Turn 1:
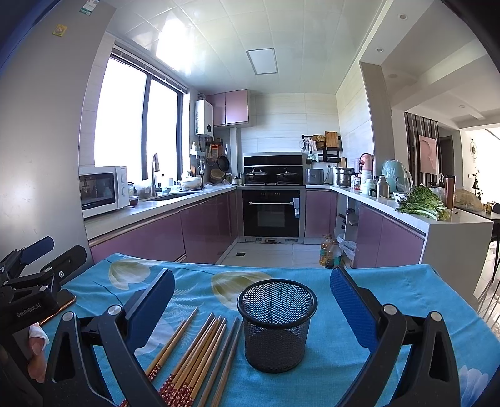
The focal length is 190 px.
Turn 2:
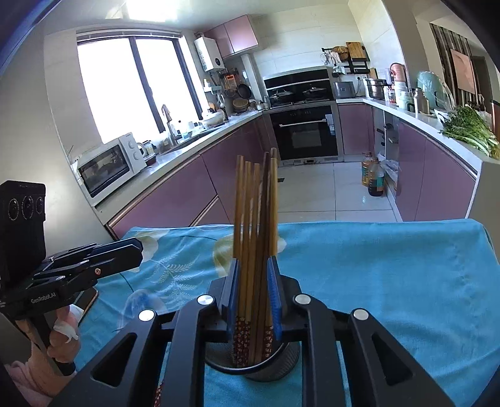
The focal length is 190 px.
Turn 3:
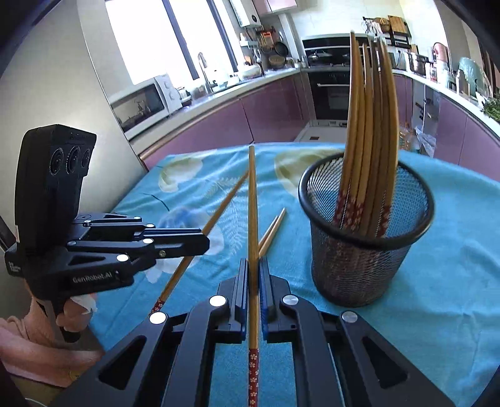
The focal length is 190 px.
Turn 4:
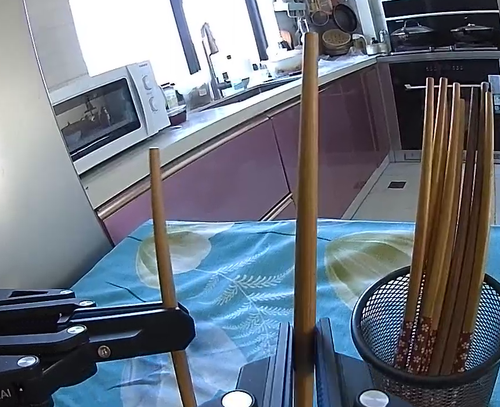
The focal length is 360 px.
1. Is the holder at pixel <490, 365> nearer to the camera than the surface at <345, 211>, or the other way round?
the holder at pixel <490, 365>
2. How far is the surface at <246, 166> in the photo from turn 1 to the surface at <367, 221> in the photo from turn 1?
2.09m
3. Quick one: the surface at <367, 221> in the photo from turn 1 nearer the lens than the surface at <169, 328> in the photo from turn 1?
no
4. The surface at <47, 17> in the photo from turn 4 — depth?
1.05m
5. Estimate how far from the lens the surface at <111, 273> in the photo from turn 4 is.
0.51m
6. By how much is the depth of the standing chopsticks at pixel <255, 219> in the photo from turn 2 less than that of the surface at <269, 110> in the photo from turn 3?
1.18m
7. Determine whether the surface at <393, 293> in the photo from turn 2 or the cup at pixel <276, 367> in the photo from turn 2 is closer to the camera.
the cup at pixel <276, 367> in the photo from turn 2
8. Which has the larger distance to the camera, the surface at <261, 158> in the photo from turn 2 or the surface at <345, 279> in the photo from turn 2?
the surface at <261, 158> in the photo from turn 2
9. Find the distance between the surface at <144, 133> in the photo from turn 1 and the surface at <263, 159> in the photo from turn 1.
1.72m
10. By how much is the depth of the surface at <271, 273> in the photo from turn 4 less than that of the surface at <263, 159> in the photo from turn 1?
2.39m
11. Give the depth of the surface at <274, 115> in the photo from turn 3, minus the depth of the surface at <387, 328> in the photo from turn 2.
1.25m
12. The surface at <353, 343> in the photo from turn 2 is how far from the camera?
0.05m
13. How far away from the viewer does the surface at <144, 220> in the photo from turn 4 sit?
0.82m
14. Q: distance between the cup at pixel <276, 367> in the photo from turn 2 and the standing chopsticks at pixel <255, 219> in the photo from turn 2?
0.14m
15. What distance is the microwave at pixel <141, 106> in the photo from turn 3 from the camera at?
0.70m
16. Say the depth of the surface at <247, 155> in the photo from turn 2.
1.78m
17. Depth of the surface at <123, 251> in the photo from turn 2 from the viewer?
0.12m
